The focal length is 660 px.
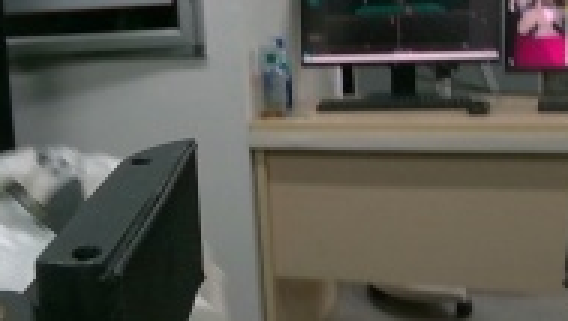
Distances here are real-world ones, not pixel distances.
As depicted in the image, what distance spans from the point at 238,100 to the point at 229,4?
0.764ft

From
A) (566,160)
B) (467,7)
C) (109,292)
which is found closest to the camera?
(109,292)

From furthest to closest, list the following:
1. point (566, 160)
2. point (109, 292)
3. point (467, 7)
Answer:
1. point (467, 7)
2. point (566, 160)
3. point (109, 292)

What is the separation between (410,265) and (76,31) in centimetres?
102.5

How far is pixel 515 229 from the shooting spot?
1463mm

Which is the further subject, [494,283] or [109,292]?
[494,283]

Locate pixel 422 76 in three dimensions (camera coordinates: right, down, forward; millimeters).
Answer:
(442, -268, 2049)

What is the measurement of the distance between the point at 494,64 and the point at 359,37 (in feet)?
1.294

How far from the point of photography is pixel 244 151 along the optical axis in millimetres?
1639

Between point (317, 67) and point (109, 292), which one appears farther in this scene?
point (317, 67)

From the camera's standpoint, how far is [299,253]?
5.511 feet

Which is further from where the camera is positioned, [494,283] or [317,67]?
[317,67]

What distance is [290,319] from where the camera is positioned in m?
1.818

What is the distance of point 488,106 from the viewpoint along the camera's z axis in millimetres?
1612

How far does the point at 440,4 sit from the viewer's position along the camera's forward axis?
179.0 centimetres

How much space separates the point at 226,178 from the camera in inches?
65.76

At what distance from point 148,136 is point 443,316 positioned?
1085 millimetres

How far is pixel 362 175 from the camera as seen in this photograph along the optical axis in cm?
156.3

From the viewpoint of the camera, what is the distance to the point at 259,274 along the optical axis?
169.9 cm

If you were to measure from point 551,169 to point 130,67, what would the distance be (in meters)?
1.054

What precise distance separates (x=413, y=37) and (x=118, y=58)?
80.7cm

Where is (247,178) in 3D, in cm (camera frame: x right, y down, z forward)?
(-8.7, 4.4, 165.2)

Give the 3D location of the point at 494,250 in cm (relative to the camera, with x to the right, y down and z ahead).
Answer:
(49.0, 20.9, 149.1)
